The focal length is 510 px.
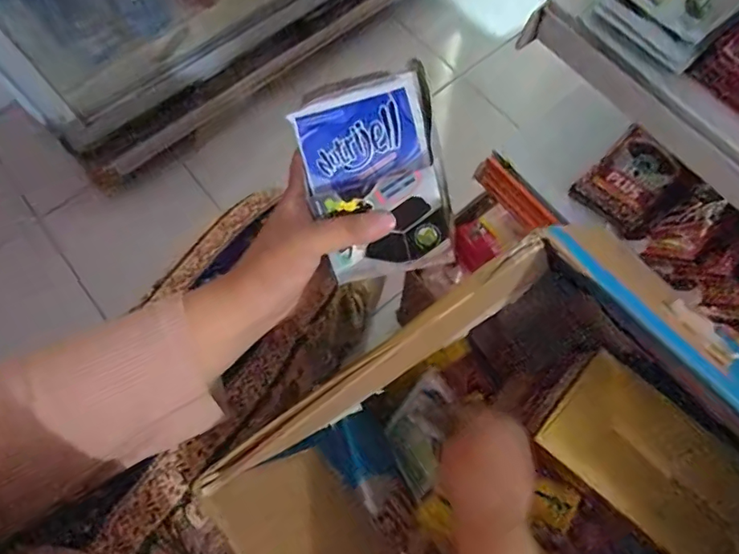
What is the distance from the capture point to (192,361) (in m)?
0.333

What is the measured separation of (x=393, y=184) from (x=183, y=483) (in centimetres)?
25.0

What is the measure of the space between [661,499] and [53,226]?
1103 millimetres

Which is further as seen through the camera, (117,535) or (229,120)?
(229,120)

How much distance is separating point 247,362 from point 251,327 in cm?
5.8

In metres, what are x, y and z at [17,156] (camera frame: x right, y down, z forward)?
(-0.630, -0.216, 0.908)

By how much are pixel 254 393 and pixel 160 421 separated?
2.97 inches

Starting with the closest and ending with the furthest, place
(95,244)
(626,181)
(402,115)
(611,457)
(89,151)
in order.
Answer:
(402,115) < (611,457) < (626,181) < (89,151) < (95,244)

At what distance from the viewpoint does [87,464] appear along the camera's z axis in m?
0.319

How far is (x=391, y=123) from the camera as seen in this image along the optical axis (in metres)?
0.312

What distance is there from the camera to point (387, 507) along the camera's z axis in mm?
479

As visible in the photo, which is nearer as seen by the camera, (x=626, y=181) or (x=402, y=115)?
(x=402, y=115)

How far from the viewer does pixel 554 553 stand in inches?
21.25

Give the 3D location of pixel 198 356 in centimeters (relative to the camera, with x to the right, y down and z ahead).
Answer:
(-11.3, 5.2, 33.4)

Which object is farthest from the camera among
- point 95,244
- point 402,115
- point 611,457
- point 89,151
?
point 95,244

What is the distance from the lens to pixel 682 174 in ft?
1.619

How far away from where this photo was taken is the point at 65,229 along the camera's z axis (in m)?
1.036

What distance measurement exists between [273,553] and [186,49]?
34.59 inches

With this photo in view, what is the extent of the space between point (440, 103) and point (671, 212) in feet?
2.621

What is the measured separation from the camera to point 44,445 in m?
0.302

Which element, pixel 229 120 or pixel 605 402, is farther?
pixel 229 120

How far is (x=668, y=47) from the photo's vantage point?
33.7cm

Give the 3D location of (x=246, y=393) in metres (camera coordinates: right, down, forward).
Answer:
(-0.094, 0.088, 0.386)
